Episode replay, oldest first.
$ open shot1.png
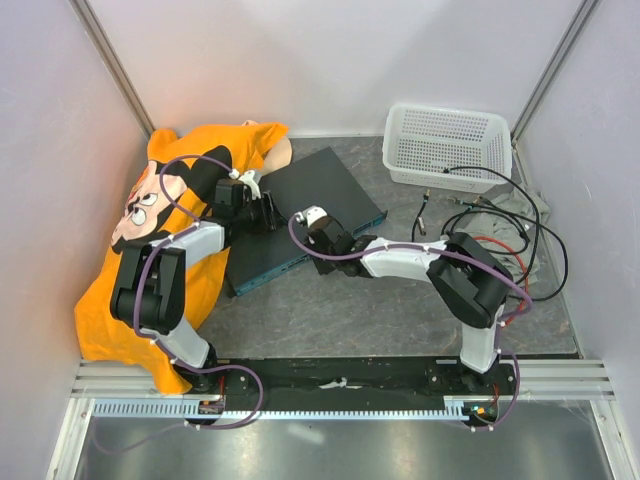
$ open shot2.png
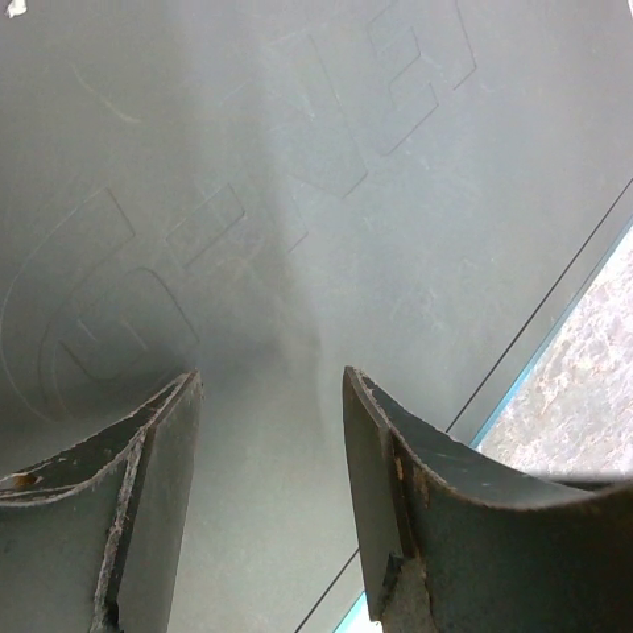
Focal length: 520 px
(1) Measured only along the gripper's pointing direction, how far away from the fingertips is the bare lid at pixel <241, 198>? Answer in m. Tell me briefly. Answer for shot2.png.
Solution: The bare lid at pixel <241, 198> is 0.046 m ahead.
